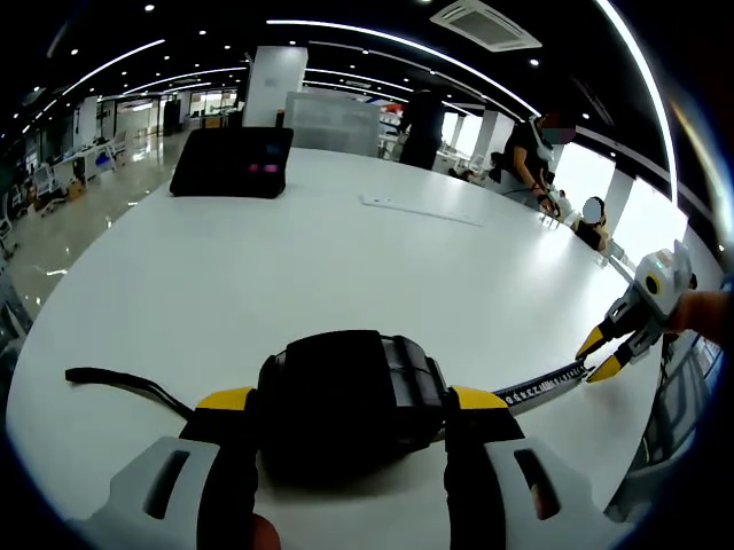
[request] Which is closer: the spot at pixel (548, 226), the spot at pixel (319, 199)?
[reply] the spot at pixel (319, 199)
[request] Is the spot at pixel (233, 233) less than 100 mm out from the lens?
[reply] no
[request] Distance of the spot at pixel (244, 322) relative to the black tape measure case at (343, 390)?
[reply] 145 mm
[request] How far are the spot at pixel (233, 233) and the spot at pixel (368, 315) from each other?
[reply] 213 mm
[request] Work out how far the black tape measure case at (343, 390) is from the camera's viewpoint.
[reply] 74 mm
